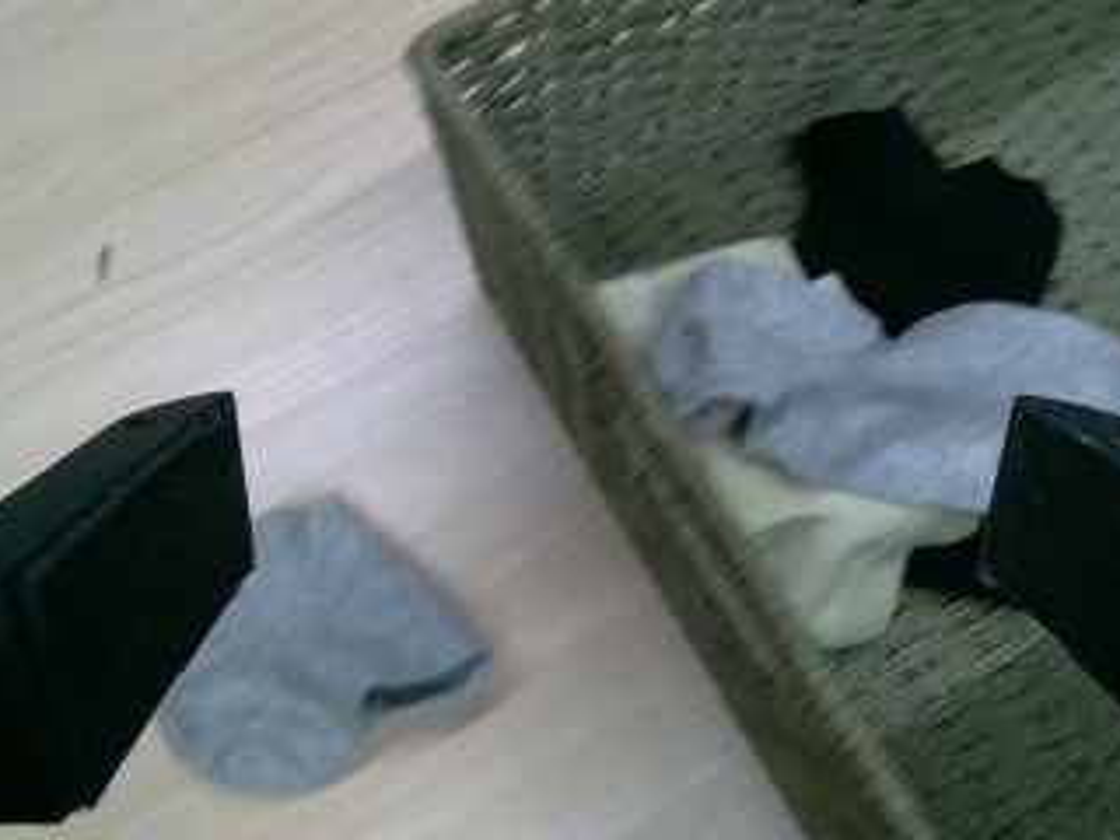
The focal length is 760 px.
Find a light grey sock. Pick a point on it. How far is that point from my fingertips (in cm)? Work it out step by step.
Where the fingertips would meet: pixel (631, 433), depth ≈ 11.2 cm
Light grey sock: pixel (337, 645), depth ≈ 25.5 cm
Forward = object depth - fingertip depth = 25.5 - 11.2 = 14.3 cm
Right of the fingertips ≈ -8.6 cm
Down from the fingertips ≈ 7.4 cm
Distance = √(forward² + right² + down²) = √(14.3² + (-8.6)² + 7.4²) = 18.3 cm
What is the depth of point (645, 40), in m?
0.221
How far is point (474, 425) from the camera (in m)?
0.278
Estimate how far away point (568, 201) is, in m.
0.277
